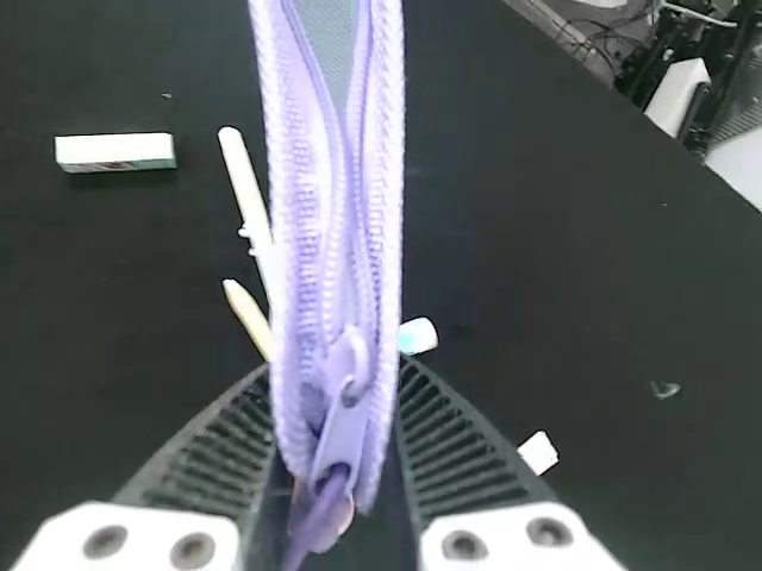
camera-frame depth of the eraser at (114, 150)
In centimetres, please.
32.2
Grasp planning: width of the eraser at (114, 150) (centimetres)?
2.2
